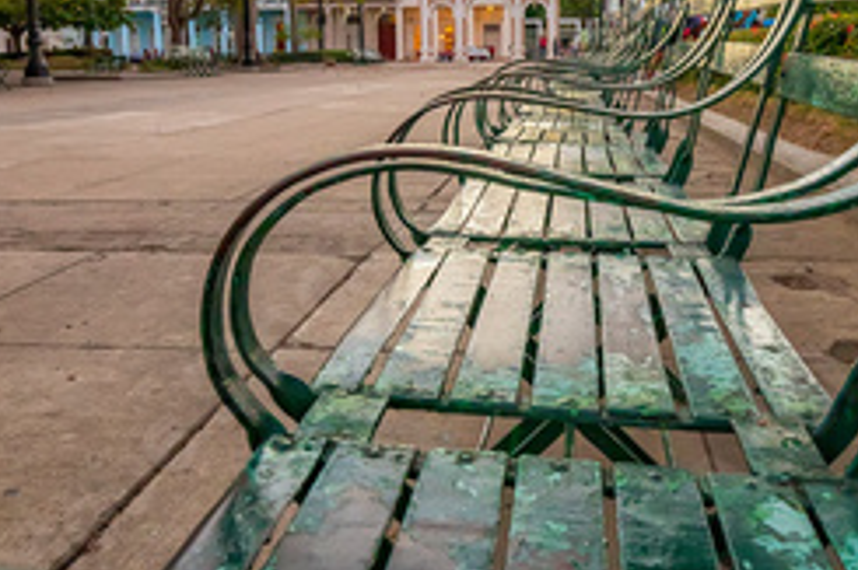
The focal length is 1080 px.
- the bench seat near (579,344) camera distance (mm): 921
